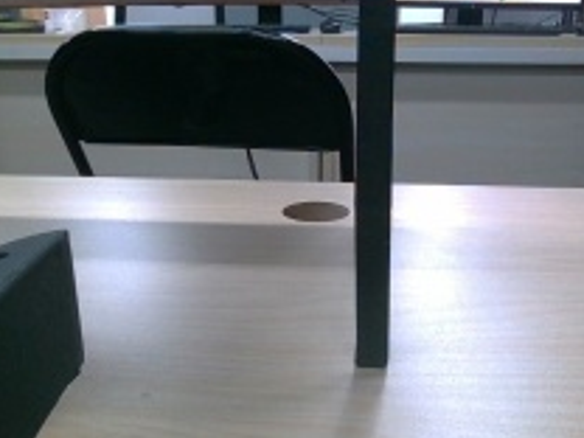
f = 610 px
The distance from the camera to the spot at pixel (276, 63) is 30.9 in.
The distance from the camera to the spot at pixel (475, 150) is 59.5 in.
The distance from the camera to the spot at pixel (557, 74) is 56.7 in.
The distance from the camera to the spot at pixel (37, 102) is 63.7 in.
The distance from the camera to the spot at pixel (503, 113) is 58.3 in.
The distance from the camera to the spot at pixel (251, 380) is 7.7 in.
